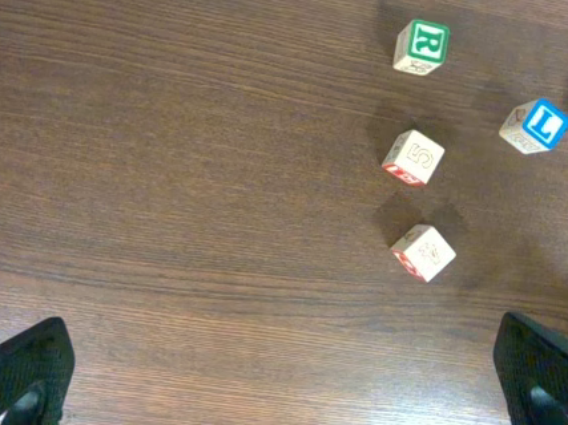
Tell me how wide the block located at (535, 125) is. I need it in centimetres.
Roughly 4.2 cm.
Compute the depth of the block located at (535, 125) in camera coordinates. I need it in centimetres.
Roughly 33.3 cm.
